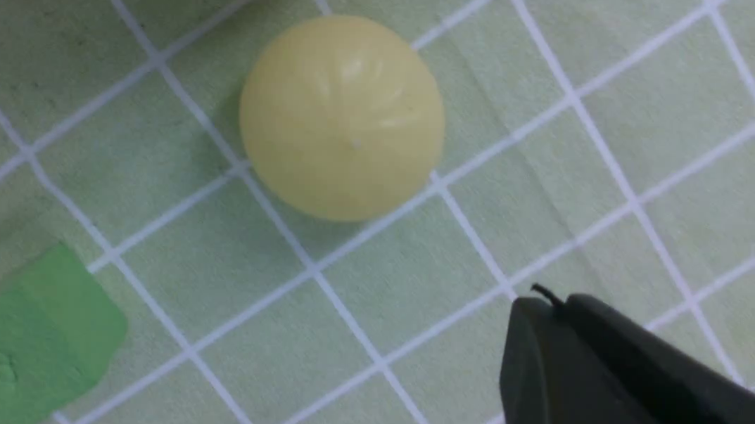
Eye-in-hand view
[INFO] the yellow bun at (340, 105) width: 52 mm
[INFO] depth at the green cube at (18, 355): 167 mm
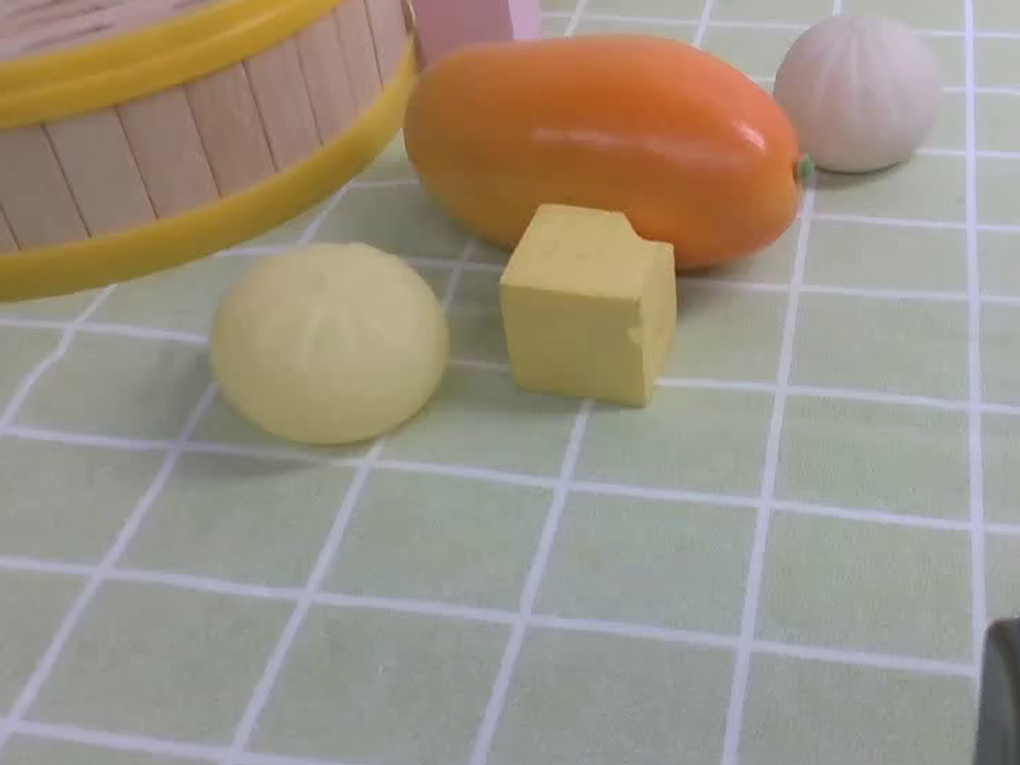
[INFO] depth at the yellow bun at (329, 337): 288 mm
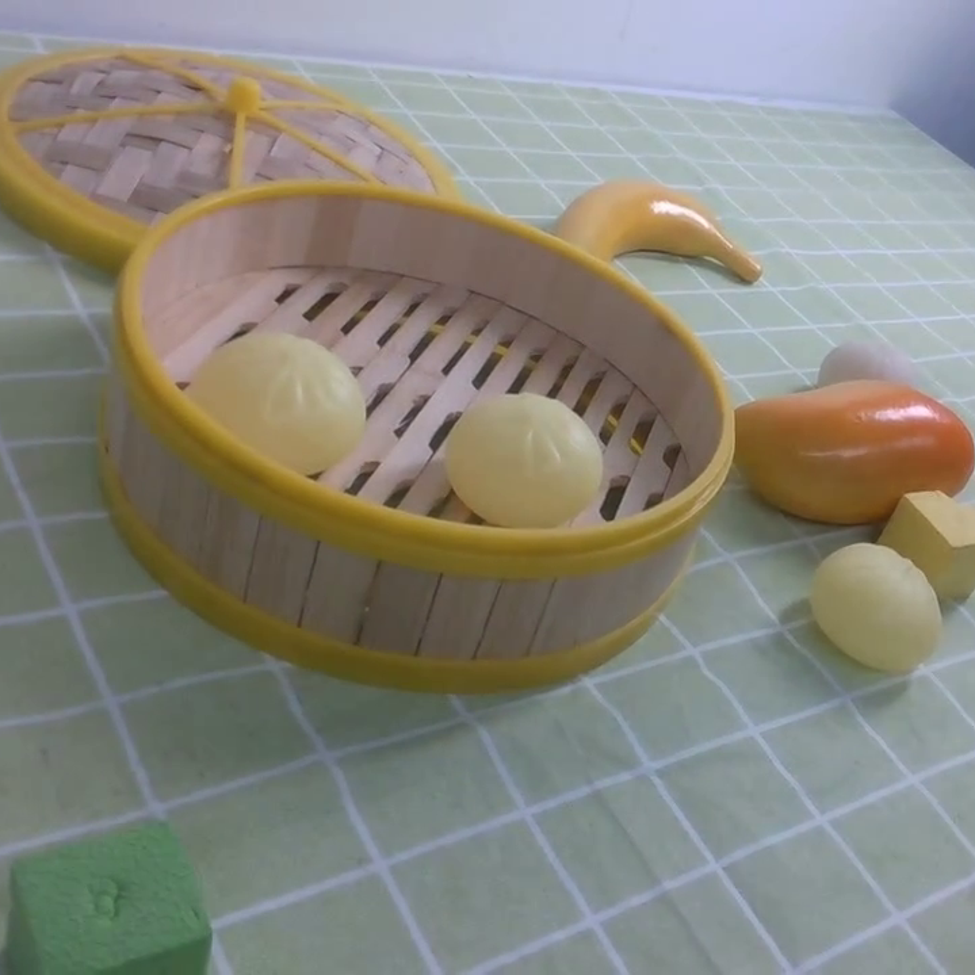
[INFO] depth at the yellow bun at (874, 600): 473 mm
